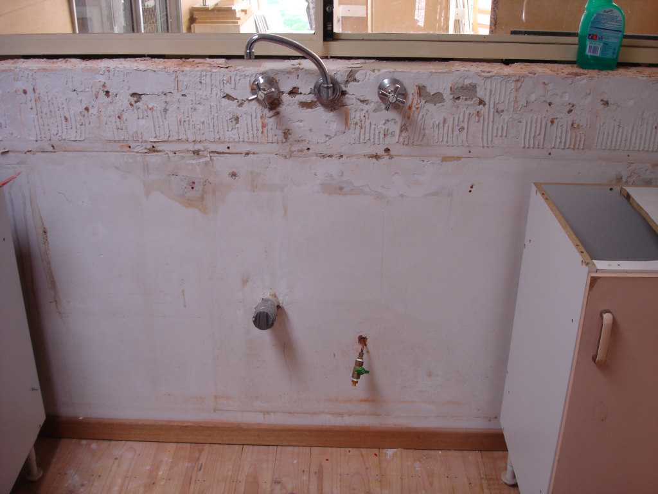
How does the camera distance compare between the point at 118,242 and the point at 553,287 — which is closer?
the point at 553,287

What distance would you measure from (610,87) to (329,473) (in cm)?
122

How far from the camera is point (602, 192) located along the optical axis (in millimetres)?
1255

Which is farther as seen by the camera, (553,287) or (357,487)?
(357,487)

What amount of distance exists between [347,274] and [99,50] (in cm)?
81

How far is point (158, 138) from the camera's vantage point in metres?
1.31

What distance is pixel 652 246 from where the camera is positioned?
118cm

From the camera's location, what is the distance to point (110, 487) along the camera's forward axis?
149cm

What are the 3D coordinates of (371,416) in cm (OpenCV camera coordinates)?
(12, 49, 159)

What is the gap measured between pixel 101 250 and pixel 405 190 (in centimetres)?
80

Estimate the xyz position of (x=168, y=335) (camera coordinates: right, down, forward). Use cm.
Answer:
(-44, 24, 151)

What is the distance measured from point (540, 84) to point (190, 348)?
1.12m

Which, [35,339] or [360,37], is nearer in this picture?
[360,37]

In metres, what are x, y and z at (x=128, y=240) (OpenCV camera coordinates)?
(-0.52, -0.02, 1.41)

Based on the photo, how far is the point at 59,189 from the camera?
1.36 meters

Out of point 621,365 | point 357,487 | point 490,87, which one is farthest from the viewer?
point 357,487

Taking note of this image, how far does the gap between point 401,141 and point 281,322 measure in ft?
1.90

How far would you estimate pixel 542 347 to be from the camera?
3.98 feet

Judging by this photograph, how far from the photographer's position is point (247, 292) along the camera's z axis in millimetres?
1454

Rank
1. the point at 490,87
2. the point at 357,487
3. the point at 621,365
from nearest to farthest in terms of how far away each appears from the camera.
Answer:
the point at 621,365 < the point at 490,87 < the point at 357,487

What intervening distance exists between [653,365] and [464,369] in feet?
1.79

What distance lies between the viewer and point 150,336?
151 centimetres

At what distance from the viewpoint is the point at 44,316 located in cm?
150
